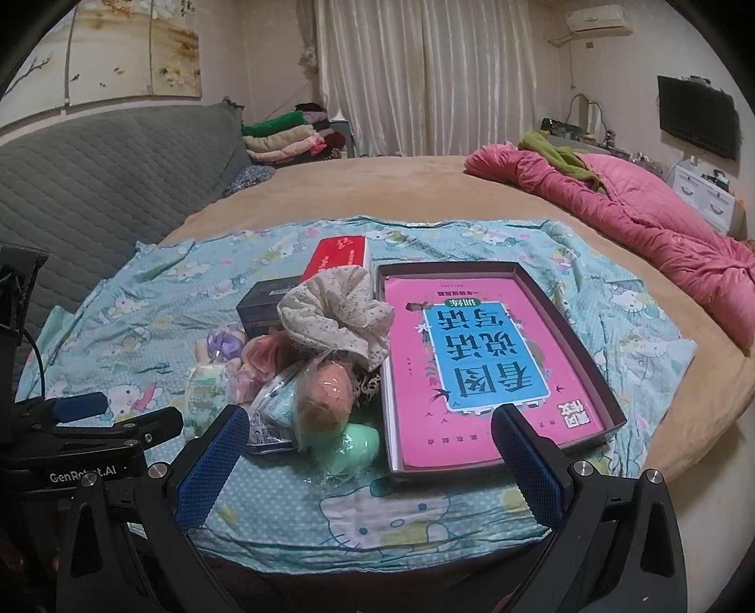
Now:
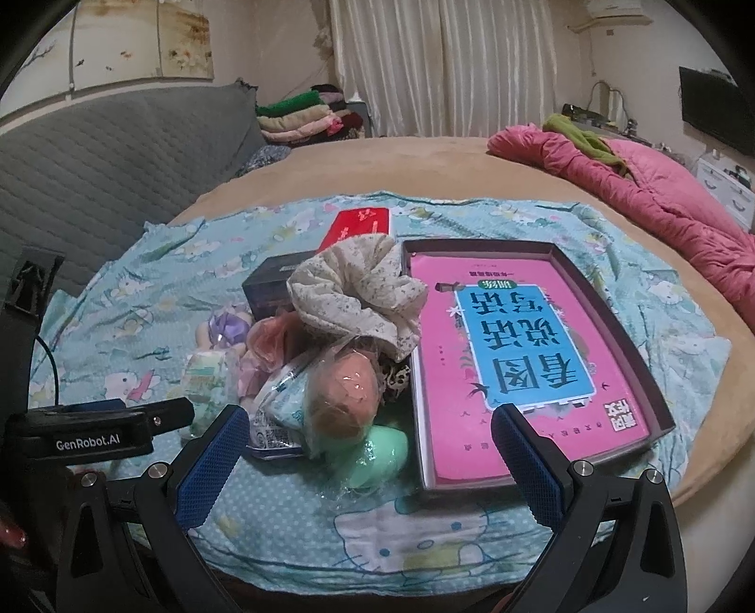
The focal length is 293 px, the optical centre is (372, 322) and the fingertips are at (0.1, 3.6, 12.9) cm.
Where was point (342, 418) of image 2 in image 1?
[323, 415]
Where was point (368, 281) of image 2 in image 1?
[343, 305]
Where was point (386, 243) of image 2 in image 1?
[358, 274]
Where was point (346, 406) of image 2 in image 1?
[326, 404]
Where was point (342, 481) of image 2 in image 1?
[325, 468]
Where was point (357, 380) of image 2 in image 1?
[334, 385]
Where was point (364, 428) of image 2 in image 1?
[342, 423]
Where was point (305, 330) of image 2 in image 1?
[292, 346]
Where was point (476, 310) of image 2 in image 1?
[441, 326]
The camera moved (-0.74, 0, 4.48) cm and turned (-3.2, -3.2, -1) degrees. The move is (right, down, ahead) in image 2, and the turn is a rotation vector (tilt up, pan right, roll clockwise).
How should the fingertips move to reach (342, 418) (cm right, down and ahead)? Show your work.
In image 1: (323, 415)
Lens distortion: small
Without the rotation = (323, 415) rotated by (3.2, 3.2, 1) degrees = (339, 396)
Disparity in y = 396 - 418 = -22 px
Pixels from centre = 396 - 322 = 74 px
Depth = (focal length × move down - pixels from centre × move ahead) / disparity = (293 × 0 - 74 × 4.48) / (-22) = (0 - 331.52) / (-22) = -331.52 / (-22) = 15.1 cm
Right of the camera ≈ -1.6 cm
Down from the camera ≈ 5.2 cm
From the fingertips = (right, down, depth) - fingertips = (-1.6, 5.2, 15.1) - (0.1, 3.6, 12.9) = (-1.7, 1.6, 2.2) cm
Between the fingers? no
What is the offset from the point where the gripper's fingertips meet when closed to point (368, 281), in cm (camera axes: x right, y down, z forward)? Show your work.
In image 1: (343, 305)
Lens distortion: small
Without the rotation = (343, 305) rotated by (3.2, 3.2, 1) degrees = (360, 288)
Disparity in x = 360 - 368 = -8 px, too small to triangulate
Estimated depth ≈ 19.8 cm
Right of the camera = (x - centre x) × depth / focal length = (368 - 372) × 19.8 / 293 = -0.3 cm
Down from the camera = (y - centre y) × depth / focal length = (281 - 322) × 19.8 / 293 = -2.8 cm
From the fingertips = (right, down, depth) - fingertips = (-0.3, -2.8, 19.8) - (0.1, 3.6, 12.9) = (-0.4, -6.4, 6.9) cm
Between the fingers? no
